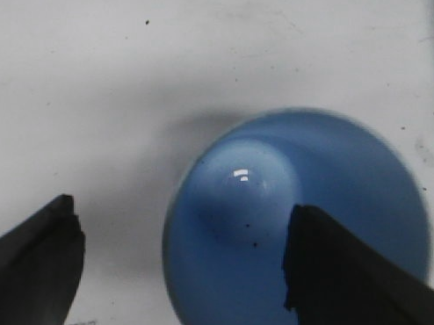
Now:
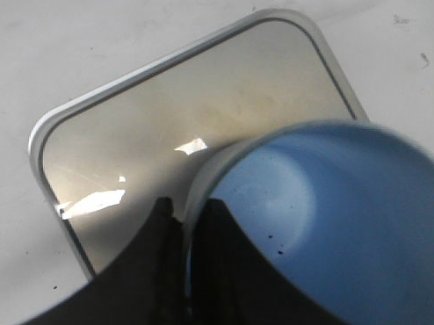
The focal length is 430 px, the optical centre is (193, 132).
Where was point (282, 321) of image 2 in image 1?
on the gripper
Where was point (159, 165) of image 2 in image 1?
out of view
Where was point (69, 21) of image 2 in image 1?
out of view
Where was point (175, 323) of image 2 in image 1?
on the gripper
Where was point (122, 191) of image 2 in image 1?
out of view
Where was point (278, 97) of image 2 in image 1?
out of view
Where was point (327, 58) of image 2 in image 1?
out of view
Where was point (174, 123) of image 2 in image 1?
out of view
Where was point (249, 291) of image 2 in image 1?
on the gripper
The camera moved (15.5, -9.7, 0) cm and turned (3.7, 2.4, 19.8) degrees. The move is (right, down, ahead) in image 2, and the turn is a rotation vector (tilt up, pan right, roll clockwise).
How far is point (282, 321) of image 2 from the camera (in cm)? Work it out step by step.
Match in image 1: it moves with the camera, so can't triangulate
Depth by eye: about 6.6 cm
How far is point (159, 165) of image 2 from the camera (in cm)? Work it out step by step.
Match in image 1: out of view, so can't triangulate
Depth by eye: about 18.4 cm
